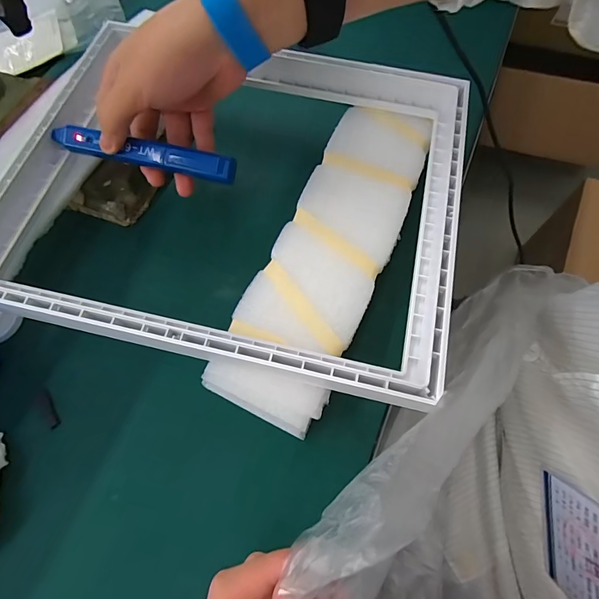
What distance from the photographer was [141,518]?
10.50 inches

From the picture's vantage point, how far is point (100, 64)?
33.8 centimetres

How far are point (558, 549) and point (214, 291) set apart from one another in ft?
1.096

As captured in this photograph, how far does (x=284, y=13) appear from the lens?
24.1cm

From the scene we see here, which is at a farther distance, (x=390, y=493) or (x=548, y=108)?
(x=548, y=108)

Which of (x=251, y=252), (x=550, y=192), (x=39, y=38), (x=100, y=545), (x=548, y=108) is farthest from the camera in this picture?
(x=550, y=192)

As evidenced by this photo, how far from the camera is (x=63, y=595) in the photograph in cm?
24.3

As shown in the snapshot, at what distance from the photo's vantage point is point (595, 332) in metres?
0.289

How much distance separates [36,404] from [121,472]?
0.259 ft

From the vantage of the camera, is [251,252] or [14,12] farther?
[251,252]

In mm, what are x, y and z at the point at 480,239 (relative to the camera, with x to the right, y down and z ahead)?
(613, -204, 1333)

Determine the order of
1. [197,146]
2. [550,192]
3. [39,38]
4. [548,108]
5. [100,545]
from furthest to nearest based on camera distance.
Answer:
[550,192], [548,108], [39,38], [197,146], [100,545]

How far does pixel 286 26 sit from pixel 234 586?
0.314 m

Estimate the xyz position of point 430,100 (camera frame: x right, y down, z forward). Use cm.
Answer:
(11.4, -17.3, 34.2)

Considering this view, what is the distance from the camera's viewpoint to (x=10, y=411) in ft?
0.920

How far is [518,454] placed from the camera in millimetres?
356

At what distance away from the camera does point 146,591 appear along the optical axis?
0.821 feet

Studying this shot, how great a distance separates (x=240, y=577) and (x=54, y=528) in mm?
152

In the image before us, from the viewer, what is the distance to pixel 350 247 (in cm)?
29.8

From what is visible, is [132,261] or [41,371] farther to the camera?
[132,261]

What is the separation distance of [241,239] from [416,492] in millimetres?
267

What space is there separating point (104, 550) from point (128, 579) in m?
0.024

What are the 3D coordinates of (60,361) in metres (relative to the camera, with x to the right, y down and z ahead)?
(-0.178, 0.046, 0.293)
